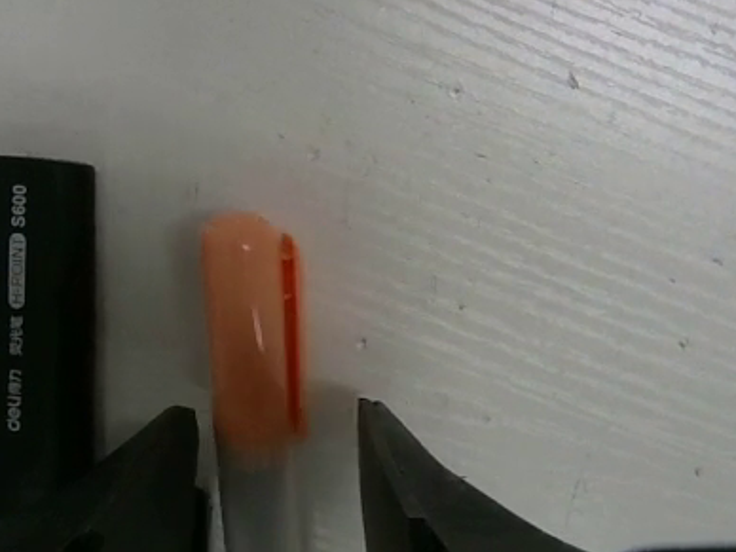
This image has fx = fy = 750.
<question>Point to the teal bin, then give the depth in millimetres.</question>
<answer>I can't find the teal bin in this picture.</answer>
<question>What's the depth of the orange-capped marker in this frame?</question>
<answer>It's 141 millimeters away.</answer>
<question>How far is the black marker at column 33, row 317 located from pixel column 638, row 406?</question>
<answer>roughly 122 millimeters</answer>
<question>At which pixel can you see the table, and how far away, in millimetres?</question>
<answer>column 604, row 90, 145 millimeters</answer>
